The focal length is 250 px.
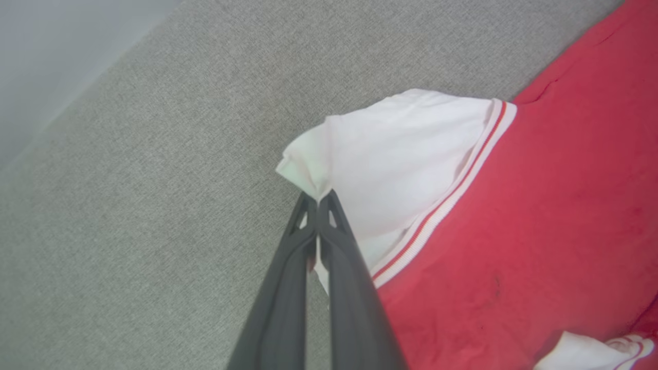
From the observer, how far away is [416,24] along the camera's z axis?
0.18m

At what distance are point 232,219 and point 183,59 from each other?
0.408 feet

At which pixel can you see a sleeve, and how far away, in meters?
(396, 154), 0.162 meters

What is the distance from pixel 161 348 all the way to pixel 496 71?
0.30 meters

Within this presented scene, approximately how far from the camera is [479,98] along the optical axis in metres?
0.17

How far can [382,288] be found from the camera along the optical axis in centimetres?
16.3

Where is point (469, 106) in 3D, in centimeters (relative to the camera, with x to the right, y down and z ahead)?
(9.6, -4.8, 17.1)

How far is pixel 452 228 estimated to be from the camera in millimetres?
167

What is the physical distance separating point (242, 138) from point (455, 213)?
0.501 ft

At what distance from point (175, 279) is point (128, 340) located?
0.177 feet

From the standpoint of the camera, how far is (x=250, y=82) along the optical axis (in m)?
0.18

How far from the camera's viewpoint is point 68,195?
173mm

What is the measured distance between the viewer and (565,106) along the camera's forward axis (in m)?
0.17

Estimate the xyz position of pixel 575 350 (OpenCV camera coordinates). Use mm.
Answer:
(165, 117, 156)

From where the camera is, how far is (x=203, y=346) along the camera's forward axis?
162 mm
